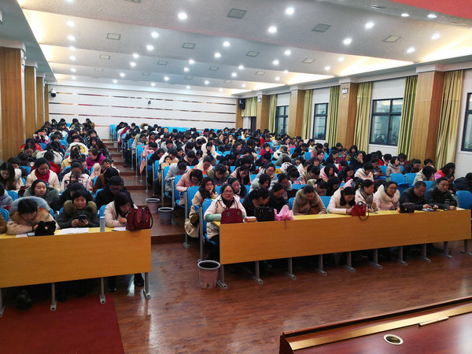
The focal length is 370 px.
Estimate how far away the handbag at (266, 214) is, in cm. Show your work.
Edge pixels: (254, 214), (275, 214)
Physical size ≈ 25.9 cm
Size in the image = 275 - 254 = 21 px
Depth = focal length × physical size / size in the image = 370 × 25.9 / 21 = 456.3 cm
